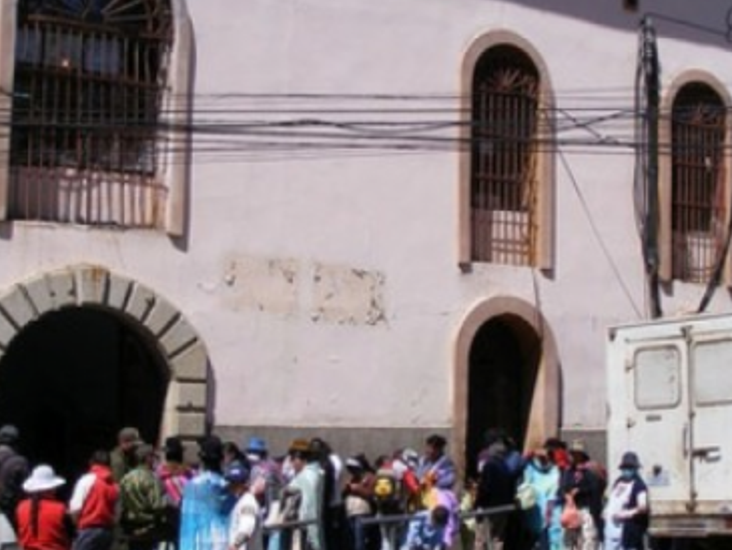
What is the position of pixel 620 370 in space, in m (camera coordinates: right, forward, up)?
(2.69, 17.31, -1.01)

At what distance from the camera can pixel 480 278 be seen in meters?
20.4

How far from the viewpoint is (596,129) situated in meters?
21.8

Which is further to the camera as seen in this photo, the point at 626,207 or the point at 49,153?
the point at 626,207

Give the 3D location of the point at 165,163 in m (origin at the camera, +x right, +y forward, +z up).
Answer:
(-2.20, 17.96, 1.22)

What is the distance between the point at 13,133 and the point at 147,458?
3852mm

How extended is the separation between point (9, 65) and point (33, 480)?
215 inches

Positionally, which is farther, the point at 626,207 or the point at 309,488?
the point at 626,207

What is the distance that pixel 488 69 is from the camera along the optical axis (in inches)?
822

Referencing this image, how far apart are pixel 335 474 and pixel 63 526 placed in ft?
15.2

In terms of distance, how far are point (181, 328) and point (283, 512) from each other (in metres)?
3.22

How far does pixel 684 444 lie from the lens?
16509mm

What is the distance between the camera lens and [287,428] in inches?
731

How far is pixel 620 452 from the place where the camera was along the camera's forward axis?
17.3m

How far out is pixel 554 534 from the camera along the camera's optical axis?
717 inches

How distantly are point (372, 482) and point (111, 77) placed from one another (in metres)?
5.17

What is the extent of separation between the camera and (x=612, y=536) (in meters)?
16.4

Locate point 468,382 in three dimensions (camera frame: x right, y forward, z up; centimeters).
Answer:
(129, 2068, -136)

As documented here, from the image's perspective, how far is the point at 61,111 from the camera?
57.0ft

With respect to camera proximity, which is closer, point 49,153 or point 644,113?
point 49,153

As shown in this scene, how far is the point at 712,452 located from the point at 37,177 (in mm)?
7518
